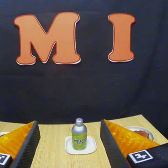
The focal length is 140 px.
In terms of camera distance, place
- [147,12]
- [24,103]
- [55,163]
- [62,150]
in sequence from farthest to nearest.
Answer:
[24,103], [147,12], [62,150], [55,163]

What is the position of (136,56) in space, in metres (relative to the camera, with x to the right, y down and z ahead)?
(0.304, -0.170, 0.744)

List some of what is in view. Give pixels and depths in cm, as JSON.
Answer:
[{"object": "light wooden table", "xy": [49, 166], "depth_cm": 43.2}, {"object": "plate", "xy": [150, 133], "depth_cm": 55.1}, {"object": "white square coaster", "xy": [90, 146], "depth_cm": 54.6}]

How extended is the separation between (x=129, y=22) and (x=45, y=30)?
1.523 feet

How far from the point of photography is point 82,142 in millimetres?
511

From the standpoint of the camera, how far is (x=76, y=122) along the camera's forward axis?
0.50 metres

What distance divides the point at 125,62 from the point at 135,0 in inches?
17.02

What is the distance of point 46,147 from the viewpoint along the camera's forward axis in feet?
1.79

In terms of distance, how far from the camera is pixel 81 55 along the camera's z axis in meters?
0.72

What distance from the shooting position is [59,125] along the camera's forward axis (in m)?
0.73

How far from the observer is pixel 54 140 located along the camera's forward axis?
59.8cm

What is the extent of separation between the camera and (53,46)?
68.5 cm

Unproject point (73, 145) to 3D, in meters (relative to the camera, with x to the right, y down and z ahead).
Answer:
(-0.038, 0.299, 0.529)

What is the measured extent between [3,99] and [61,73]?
0.45m

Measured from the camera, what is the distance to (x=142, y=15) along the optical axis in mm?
657

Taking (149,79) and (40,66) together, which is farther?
(149,79)

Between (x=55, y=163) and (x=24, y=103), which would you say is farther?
(x=24, y=103)

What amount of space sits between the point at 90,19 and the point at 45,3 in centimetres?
26.7
